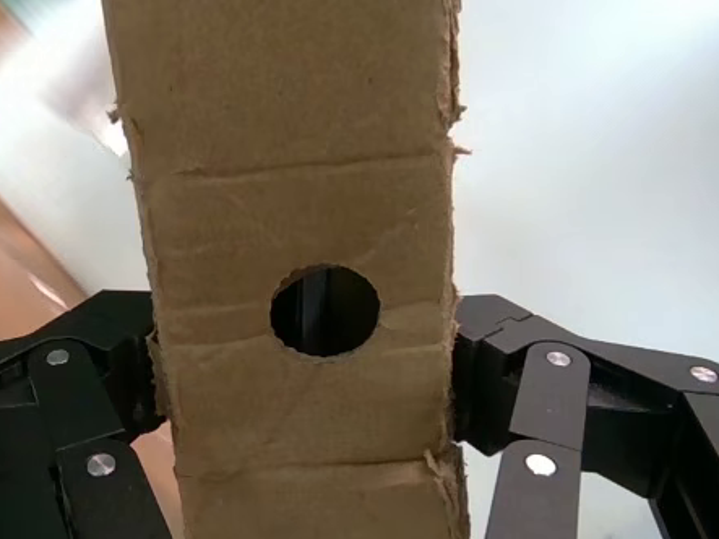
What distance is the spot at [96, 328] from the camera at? 12.3 cm
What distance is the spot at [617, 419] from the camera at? 12.1 cm
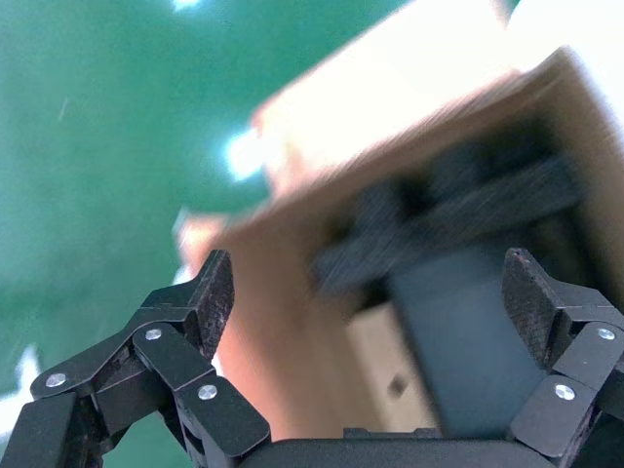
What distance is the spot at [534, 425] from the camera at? 7.5 cm
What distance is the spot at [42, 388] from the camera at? 9.4 cm
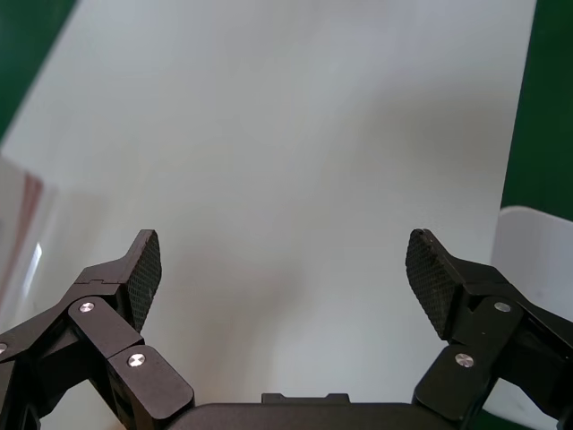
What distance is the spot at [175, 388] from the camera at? 7.6 cm
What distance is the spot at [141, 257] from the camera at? 13.3 cm
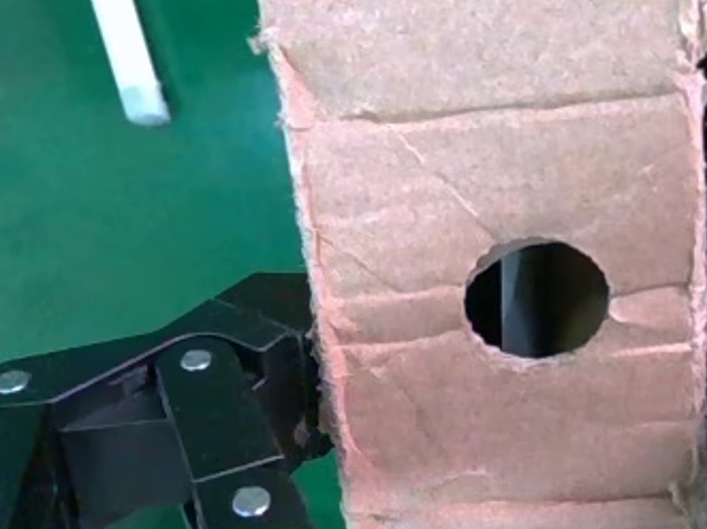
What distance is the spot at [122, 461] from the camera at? 11.9 cm
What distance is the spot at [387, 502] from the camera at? 13.2 cm
